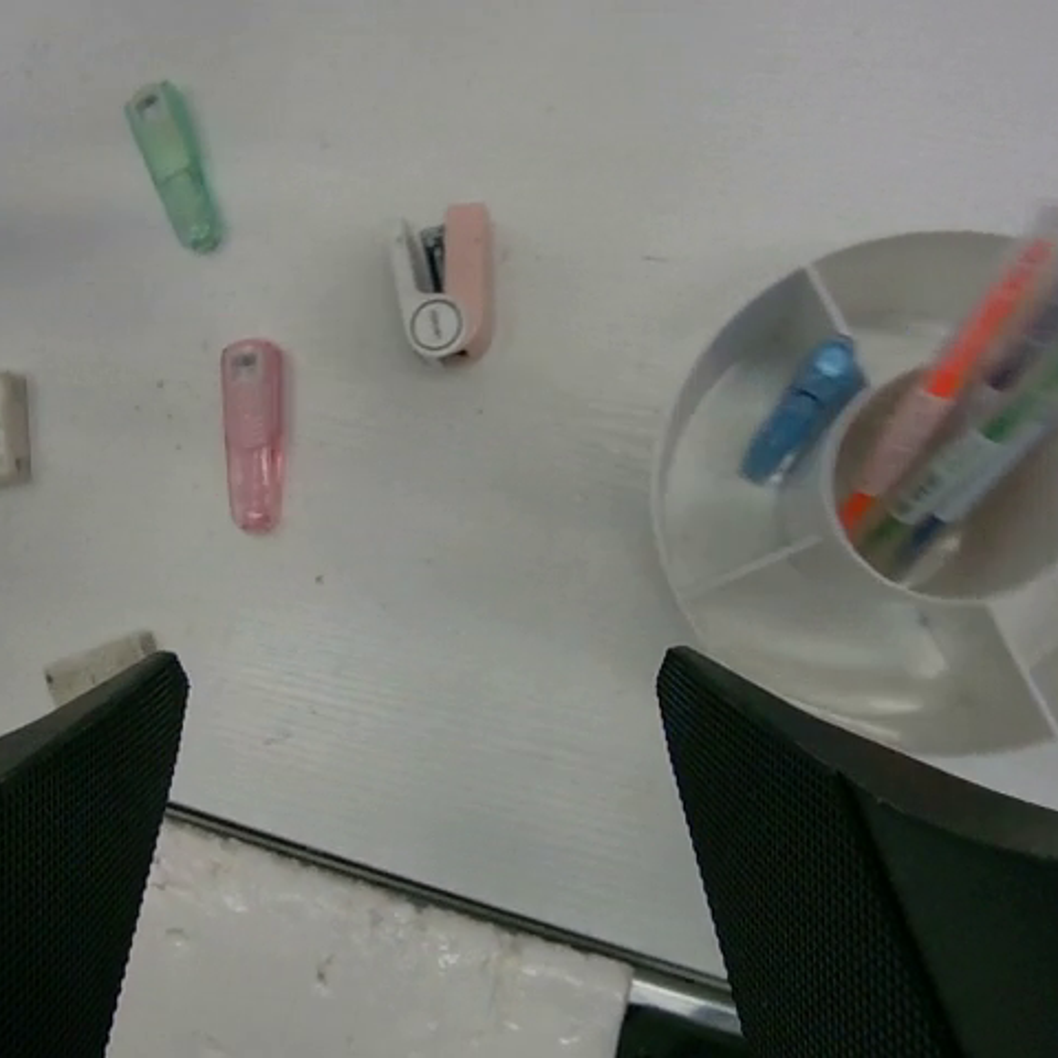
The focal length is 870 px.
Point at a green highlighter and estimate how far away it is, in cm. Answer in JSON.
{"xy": [159, 120], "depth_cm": 40.0}
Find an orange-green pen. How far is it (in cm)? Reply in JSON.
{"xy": [920, 417], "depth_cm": 22.1}
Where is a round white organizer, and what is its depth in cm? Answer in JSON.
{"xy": [992, 655], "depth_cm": 24.7}
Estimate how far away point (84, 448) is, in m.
0.417
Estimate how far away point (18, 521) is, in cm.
42.5
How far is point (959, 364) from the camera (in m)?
0.204
